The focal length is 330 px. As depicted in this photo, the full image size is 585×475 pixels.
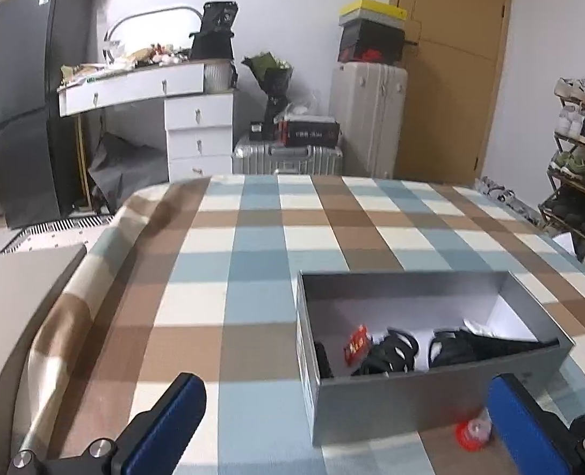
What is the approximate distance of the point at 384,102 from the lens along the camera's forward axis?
58.74 inches

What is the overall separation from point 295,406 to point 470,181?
2.525m

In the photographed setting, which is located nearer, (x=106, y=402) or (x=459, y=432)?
(x=459, y=432)

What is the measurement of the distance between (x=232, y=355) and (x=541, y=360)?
0.728ft

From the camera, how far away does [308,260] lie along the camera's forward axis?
0.368 meters

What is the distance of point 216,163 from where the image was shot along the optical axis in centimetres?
163.2

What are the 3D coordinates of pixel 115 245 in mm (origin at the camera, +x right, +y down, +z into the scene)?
(-197, 2, 330)

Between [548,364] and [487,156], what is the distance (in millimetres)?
2466

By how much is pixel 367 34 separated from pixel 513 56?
1.212m

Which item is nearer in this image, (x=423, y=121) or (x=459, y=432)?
(x=459, y=432)

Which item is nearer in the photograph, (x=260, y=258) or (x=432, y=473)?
(x=432, y=473)

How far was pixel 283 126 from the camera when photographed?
135.6 cm

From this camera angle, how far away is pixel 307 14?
65.10 inches

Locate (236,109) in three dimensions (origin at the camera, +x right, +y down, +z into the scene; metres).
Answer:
(-0.306, -0.668, 1.626)

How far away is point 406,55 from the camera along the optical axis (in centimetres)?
182.2

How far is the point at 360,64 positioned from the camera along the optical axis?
1.404 metres

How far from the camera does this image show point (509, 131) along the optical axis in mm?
1875

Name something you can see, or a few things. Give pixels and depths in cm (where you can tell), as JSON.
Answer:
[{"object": "red tag", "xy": [358, 344], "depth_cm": 22.6}, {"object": "fridge", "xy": [34, 94]}, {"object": "grey open box", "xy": [399, 406], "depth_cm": 15.6}, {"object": "checked cloth", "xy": [260, 261], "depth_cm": 36.5}, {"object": "white drawer desk", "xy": [195, 126], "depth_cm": 151.7}]
